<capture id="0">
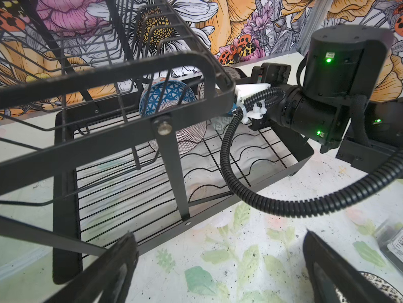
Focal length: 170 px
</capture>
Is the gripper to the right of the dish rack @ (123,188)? yes
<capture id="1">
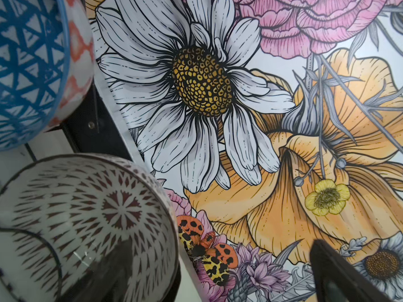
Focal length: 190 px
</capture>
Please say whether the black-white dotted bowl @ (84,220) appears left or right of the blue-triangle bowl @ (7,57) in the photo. right
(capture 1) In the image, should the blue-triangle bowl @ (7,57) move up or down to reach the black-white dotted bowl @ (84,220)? down
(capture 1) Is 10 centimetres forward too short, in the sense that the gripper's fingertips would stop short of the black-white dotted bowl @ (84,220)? no
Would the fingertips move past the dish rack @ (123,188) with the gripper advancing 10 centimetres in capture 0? no
